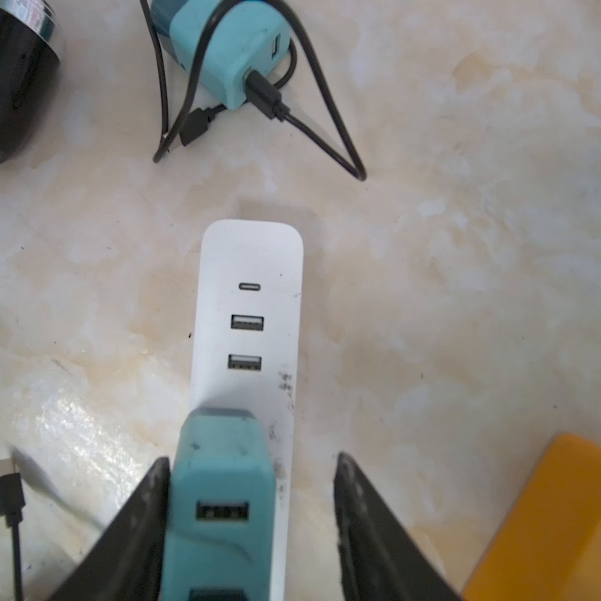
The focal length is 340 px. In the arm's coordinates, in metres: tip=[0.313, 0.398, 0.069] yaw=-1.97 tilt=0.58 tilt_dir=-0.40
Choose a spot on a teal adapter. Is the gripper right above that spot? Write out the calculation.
Teal adapter: pixel (199, 549)
Where the gripper would land: (255, 480)
Error right in the image ~ -0.013 m
Error up in the image ~ -0.006 m
Image right, in the arm's axes = (cos(yaw), sin(yaw)) = (cos(-1.97), sin(-1.97)) = (-0.389, -0.921)
Image up, in the arm's axes = (-sin(yaw), cos(yaw)) = (0.921, -0.389)
Move = error right * image right + error up * image up = -0.013 * (-0.389, -0.921) + (-0.006) * (0.921, -0.389) = (0.000, 0.014) m
Target = tip + move = (0.313, 0.398) + (0.000, 0.014) = (0.313, 0.412) m
Distance to move = sqrt(0.000**2 + 0.014**2) = 0.014 m
Lined up (within 0.02 m)? 0.014 < 0.02, so yes
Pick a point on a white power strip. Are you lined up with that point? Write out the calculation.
White power strip: pixel (252, 253)
Where the gripper would land: (255, 480)
Error right in the image ~ -0.002 m
Error up in the image ~ 0.066 m
Image right, in the arm's axes = (cos(yaw), sin(yaw)) = (cos(-1.97), sin(-1.97)) = (-0.389, -0.921)
Image up, in the arm's axes = (-sin(yaw), cos(yaw)) = (0.921, -0.389)
Move = error right * image right + error up * image up = -0.002 * (-0.389, -0.921) + 0.066 * (0.921, -0.389) = (0.062, -0.024) m
Target = tip + move = (0.313, 0.398) + (0.062, -0.024) = (0.375, 0.374) m
Distance to move = sqrt(0.062**2 + (-0.024)**2) = 0.066 m
Lined up (within 0.02 m)? 0.066 >= 0.02, so no
